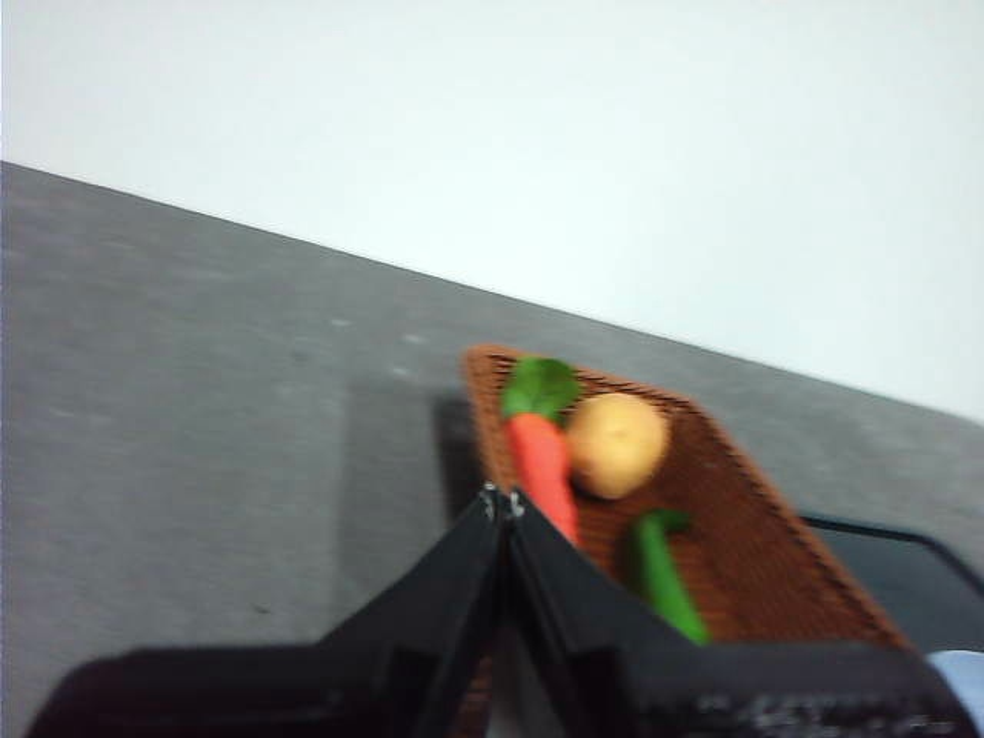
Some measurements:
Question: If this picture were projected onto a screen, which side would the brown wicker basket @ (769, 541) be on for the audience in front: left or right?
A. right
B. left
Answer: A.

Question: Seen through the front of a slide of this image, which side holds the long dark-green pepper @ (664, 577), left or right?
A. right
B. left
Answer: A.

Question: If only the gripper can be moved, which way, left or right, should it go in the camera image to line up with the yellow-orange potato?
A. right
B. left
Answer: A.

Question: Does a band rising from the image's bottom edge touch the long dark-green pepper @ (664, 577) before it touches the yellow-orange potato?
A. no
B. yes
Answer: B.

